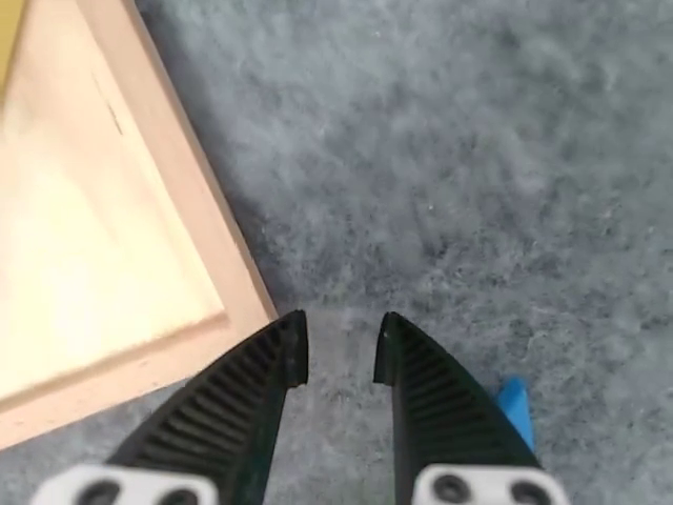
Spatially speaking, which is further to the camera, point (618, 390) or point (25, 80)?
point (618, 390)

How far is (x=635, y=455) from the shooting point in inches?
5.78

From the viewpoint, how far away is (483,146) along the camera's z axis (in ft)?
0.412

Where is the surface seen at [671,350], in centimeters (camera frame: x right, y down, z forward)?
(9.9, 3.0, 13.9)

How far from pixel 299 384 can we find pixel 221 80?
0.259 ft

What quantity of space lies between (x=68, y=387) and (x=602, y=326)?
0.149m

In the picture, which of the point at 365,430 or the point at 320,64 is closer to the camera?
the point at 320,64

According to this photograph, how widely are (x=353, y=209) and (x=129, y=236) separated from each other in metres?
0.060

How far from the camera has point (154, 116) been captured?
0.114 metres

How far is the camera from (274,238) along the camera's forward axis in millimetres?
130

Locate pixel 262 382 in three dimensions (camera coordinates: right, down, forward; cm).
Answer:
(-1.5, 2.9, 10.1)

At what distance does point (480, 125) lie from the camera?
0.124 meters

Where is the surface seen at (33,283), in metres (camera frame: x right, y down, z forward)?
(-0.080, 0.010, 0.129)

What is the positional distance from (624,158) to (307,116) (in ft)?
0.277

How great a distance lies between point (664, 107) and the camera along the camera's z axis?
0.406 feet

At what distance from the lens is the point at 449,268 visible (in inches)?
5.23

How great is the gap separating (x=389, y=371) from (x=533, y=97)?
79 millimetres

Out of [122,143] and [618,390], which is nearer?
[122,143]

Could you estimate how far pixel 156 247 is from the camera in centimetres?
12.8

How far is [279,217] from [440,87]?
0.054m

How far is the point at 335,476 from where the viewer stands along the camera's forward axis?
14.6cm
